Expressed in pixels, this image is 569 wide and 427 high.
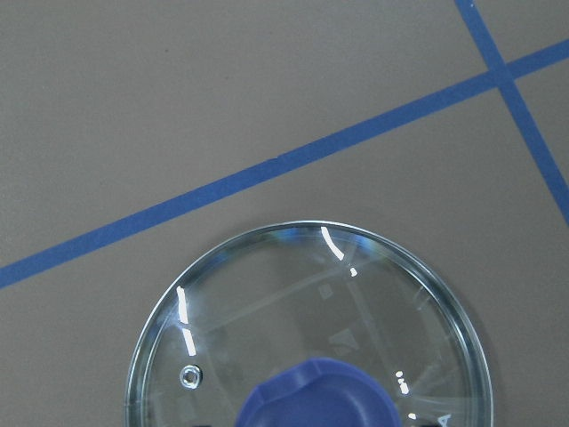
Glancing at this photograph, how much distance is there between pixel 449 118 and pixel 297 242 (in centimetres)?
10.6

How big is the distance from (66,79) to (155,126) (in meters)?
0.056

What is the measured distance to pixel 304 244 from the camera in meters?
0.213

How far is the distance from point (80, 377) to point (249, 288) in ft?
0.309

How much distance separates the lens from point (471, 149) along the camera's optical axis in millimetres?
221

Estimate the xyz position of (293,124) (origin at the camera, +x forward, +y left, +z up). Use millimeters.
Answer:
(222, -5, 49)

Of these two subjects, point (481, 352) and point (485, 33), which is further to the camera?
point (485, 33)

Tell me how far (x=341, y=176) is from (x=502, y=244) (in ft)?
0.298

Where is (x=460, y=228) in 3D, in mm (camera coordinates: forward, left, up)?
(216, -92, -7)

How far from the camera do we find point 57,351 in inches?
8.09

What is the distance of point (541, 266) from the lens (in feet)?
0.702

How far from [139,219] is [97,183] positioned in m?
0.029

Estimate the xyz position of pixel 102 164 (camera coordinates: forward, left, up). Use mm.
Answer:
(217, 96, 27)

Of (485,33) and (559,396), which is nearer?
(559,396)

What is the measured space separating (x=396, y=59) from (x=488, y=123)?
0.200 ft

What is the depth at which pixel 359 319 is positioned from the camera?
0.687ft

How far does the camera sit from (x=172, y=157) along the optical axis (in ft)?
0.717

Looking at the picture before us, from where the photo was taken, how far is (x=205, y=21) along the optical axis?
0.228 metres

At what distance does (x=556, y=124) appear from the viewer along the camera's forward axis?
22.3 cm

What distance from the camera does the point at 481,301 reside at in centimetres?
21.1
